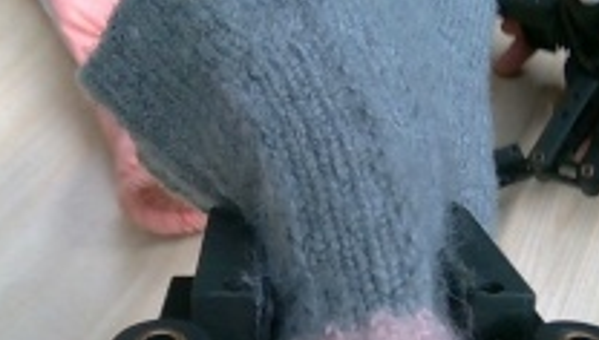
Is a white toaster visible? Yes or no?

no

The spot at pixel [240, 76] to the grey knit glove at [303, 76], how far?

0.4 inches

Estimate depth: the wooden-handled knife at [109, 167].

can't see any wooden-handled knife

